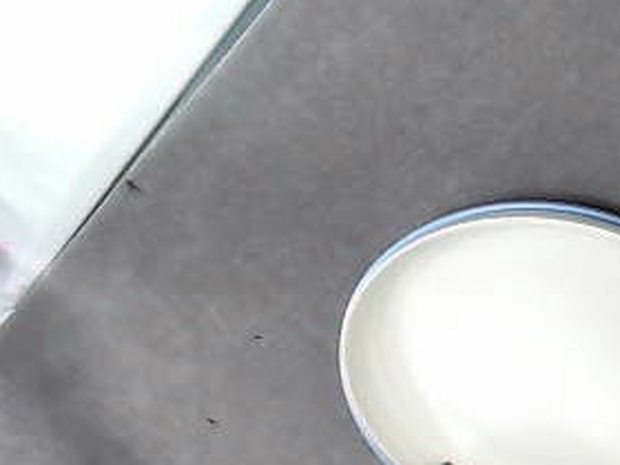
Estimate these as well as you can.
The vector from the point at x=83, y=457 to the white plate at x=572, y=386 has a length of 33 cm.
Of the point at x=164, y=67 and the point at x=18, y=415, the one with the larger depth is the point at x=18, y=415.
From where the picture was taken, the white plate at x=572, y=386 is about 49 cm away.
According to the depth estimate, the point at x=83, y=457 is 67 cm from the camera.
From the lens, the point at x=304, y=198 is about 49 cm away.
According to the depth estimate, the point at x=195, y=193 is 52 cm from the camera.
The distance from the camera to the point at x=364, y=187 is 48 cm.
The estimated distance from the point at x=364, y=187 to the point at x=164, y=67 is 11 cm.
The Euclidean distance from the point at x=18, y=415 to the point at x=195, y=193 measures 24 cm.
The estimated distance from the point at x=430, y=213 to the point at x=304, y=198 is 6 cm.
